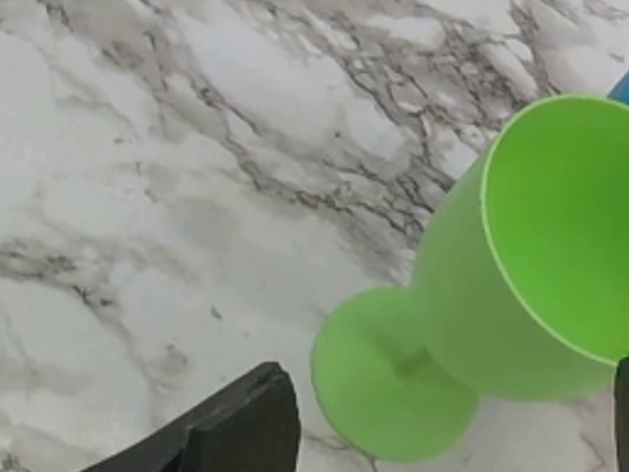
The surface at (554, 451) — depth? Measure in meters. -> 0.411 metres
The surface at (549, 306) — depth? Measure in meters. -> 0.331 metres
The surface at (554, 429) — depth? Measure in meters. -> 0.415 metres
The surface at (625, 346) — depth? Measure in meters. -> 0.288 metres
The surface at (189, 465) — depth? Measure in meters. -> 0.103 metres
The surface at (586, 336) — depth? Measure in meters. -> 0.313 metres
